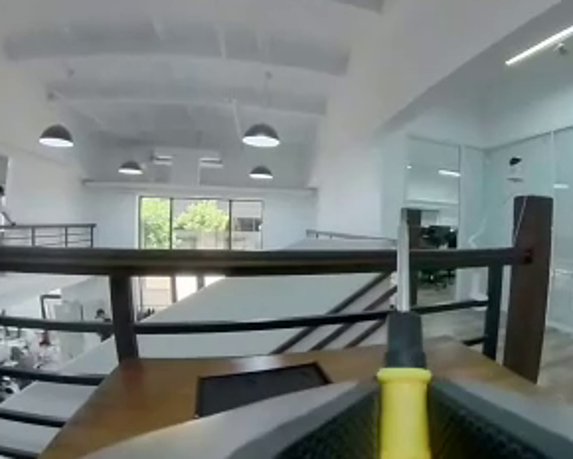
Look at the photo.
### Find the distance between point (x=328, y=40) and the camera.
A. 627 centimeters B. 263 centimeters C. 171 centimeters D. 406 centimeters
D. 406 centimeters

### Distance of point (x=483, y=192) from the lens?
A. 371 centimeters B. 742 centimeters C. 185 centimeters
A. 371 centimeters

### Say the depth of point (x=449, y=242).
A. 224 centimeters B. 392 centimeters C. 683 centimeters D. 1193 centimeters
B. 392 centimeters

